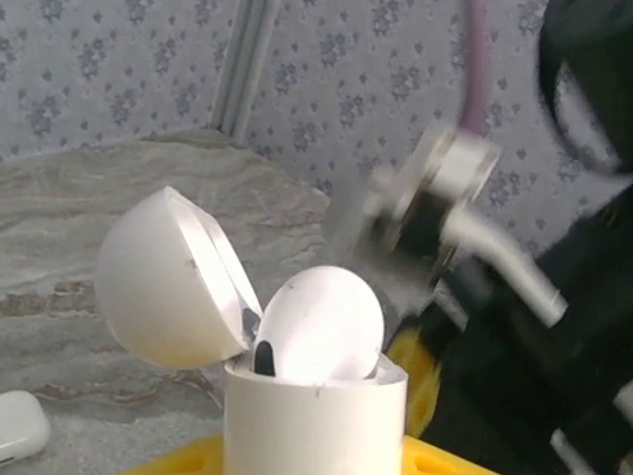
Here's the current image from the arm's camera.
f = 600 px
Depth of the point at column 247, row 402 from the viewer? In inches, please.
2.5
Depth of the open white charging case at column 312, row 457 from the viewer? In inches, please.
2.4
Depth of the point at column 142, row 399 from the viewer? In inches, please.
16.0
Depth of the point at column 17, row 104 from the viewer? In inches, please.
24.4
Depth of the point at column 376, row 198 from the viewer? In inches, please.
7.3
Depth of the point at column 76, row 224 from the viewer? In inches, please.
21.9
